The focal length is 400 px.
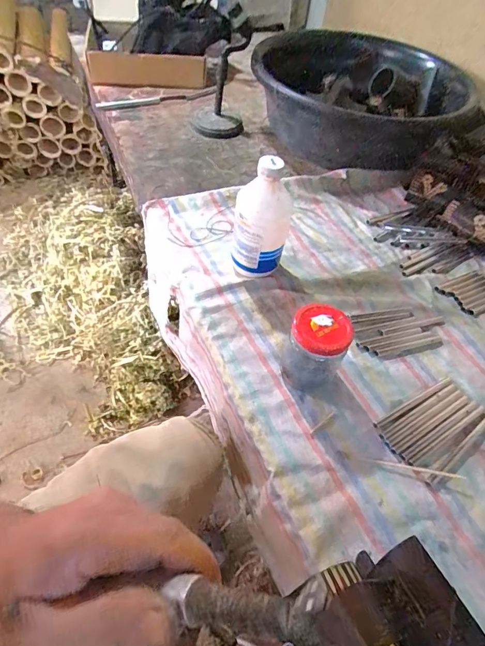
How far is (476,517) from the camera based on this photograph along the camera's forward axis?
40.3cm

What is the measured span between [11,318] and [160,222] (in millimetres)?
707

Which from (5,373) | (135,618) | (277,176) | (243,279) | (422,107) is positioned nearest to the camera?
(135,618)

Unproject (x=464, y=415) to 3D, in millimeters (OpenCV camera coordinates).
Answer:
(260, 109, 470)

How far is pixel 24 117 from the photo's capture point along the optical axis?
1.316 meters

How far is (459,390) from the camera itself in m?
0.492

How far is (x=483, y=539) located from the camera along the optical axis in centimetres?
38.9

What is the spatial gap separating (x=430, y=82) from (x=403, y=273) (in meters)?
0.487

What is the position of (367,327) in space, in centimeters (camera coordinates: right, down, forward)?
(16.8, 0.7, 53.9)

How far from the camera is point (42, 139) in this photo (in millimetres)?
1399

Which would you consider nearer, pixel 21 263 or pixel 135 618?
pixel 135 618

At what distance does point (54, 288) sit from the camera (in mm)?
1126

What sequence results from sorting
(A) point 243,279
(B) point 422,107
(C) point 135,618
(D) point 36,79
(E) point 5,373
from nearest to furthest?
(C) point 135,618, (A) point 243,279, (B) point 422,107, (E) point 5,373, (D) point 36,79

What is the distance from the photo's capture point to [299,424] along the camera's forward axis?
1.479 ft

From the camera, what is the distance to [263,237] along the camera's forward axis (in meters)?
0.516

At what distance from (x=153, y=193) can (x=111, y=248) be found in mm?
422

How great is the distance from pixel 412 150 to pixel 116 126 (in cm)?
58.6

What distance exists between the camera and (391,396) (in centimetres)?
48.6

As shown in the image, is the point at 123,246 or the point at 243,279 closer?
the point at 243,279

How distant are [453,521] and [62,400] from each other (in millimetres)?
909

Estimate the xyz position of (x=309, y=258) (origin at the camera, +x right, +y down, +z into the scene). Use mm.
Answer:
(106, -102, 635)

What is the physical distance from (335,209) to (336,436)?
1.410 feet

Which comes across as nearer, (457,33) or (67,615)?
(67,615)
